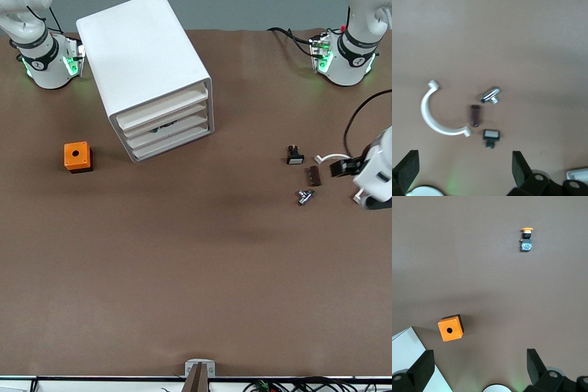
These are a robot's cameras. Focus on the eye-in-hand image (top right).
What's the straight-line gap from fingertip to the dark brown bar at (475, 115)? Use a full sentence.
Answer: The straight-line distance between the gripper tips and the dark brown bar at (475, 115) is 29.0 cm.
How far does the arm still need to advance before the fingertips are even with the black-and-white rectangular switch at (491, 134)? Use a full sentence.
Answer: Measured along the approach axis, the fingertips are short of the black-and-white rectangular switch at (491, 134) by 30.6 cm.
Left/right offset of the white curved plastic clip at (428, 118) with respect to the end effector? Use a full sentence.
Answer: The TCP must translate sideways to align with the white curved plastic clip at (428, 118), by 13.4 cm to the left.
lateral offset of the black-and-white rectangular switch at (491, 134) from the gripper fingers? Use a full sentence.
Answer: Centering the tool tip on the black-and-white rectangular switch at (491, 134) calls for a sideways translation of 5.8 cm to the right.
Is the white curved plastic clip at (428, 118) beyond where the jaws end up after a 40 cm advance along their pointing direction? Answer yes or no.
Answer: No.
